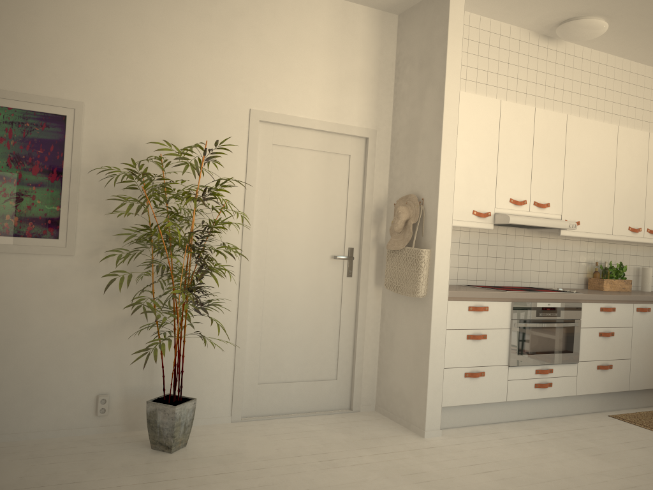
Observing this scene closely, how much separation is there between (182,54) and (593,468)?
11.3 feet

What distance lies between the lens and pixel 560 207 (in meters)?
4.44

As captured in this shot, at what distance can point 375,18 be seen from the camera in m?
4.07

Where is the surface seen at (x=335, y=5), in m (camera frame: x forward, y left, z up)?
(3.93, -0.06, 1.63)

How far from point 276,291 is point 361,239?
2.39 ft

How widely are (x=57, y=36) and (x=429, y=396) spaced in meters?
3.07

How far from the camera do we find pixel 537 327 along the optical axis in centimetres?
404

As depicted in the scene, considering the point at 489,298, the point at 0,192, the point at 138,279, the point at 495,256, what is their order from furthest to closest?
the point at 495,256 → the point at 489,298 → the point at 138,279 → the point at 0,192

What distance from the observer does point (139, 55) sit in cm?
337

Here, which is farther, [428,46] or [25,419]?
[428,46]

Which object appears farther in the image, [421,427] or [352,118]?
[352,118]

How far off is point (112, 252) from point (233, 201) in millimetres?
795

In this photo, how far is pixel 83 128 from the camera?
324 cm

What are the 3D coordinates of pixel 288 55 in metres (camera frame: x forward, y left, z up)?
(3.78, 0.25, 1.24)

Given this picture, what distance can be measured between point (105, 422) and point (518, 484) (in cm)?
233

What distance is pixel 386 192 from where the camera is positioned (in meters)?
4.13

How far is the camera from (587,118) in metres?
4.58

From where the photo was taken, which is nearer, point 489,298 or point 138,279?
point 138,279

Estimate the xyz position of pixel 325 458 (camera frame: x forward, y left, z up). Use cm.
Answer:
(313, 1, -120)

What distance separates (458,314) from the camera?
374 cm

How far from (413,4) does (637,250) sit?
10.6 ft

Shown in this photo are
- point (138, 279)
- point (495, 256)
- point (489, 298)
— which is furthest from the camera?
point (495, 256)

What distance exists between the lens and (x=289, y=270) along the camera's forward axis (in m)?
3.85
